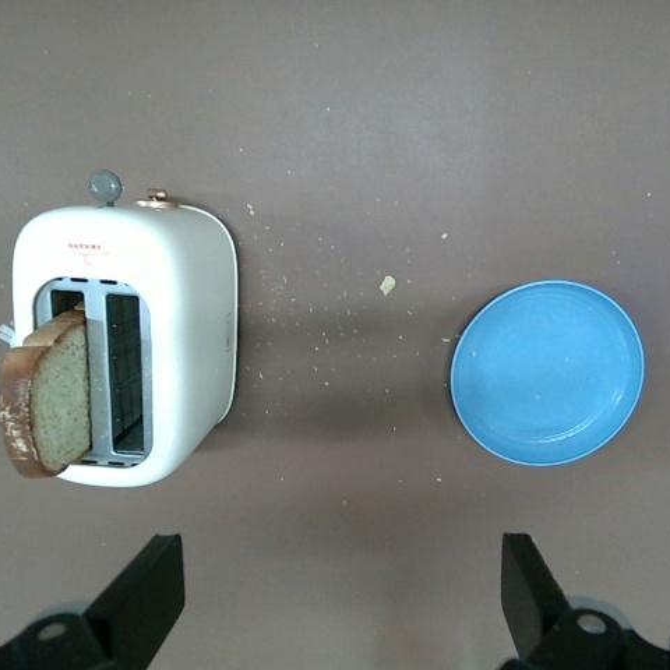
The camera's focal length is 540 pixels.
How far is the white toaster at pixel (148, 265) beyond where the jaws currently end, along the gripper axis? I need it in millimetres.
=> 237 mm
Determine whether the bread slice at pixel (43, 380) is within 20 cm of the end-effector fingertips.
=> no
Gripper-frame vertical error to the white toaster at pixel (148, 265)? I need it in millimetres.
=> 96 mm up
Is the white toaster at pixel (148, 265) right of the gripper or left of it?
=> left
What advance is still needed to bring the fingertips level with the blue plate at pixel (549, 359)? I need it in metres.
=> 0.403 m
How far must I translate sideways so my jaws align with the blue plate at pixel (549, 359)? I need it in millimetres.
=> 188 mm to the right
